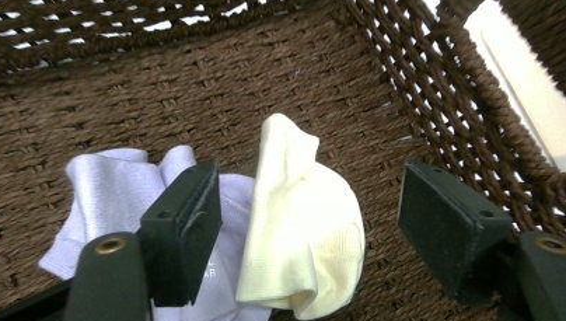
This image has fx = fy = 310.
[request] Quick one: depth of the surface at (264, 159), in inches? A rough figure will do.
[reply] The camera is separated from the surface at (264, 159) by 6 inches.
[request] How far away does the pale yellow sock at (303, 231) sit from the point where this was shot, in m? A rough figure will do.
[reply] The pale yellow sock at (303, 231) is at a depth of 0.13 meters.
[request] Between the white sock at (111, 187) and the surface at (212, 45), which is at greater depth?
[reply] Given the white sock at (111, 187) and the surface at (212, 45), the farther one from the lens is the surface at (212, 45).
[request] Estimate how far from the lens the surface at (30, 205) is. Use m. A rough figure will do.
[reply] The surface at (30, 205) is at a depth of 0.15 meters.
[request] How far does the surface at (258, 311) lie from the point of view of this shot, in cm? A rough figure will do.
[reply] The distance from the camera to the surface at (258, 311) is 13 centimeters.
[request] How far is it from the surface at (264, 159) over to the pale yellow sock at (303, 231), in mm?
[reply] From the surface at (264, 159) to the pale yellow sock at (303, 231) it is 38 millimeters.
